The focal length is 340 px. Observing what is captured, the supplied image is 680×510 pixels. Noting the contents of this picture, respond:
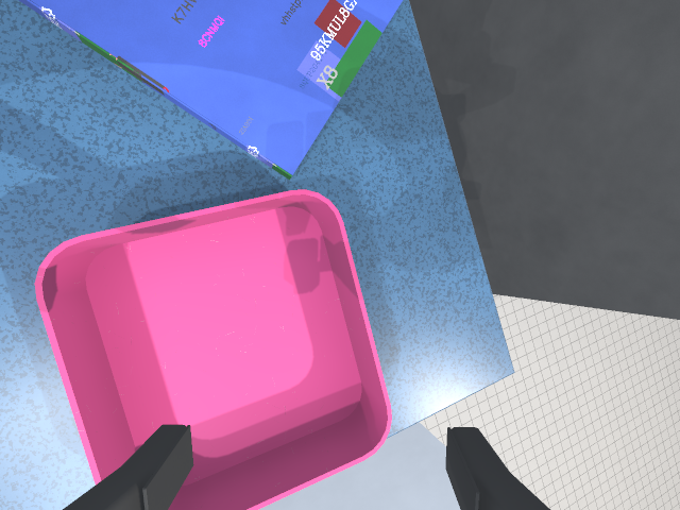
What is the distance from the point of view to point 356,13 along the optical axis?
0.250m

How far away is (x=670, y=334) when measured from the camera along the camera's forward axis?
1.404 m

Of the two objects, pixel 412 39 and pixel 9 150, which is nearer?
pixel 9 150

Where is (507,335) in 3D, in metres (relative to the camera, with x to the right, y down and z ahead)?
(0.577, 0.277, 1.181)

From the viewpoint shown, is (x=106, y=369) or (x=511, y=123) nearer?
(x=106, y=369)

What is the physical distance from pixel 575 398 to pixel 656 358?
43.8 centimetres

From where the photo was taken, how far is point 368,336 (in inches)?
8.19

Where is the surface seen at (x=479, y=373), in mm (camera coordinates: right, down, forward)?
(118, 100, 288)

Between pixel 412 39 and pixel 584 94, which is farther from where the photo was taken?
pixel 584 94

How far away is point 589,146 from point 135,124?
0.404 m

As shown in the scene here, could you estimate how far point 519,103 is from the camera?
40.4cm

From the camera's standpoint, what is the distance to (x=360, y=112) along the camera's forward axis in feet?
0.858

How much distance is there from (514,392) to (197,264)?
1279mm

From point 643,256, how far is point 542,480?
1265 mm

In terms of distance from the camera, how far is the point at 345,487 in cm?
50.9

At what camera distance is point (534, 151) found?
1.325 feet

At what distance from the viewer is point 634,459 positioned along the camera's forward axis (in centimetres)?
134.0
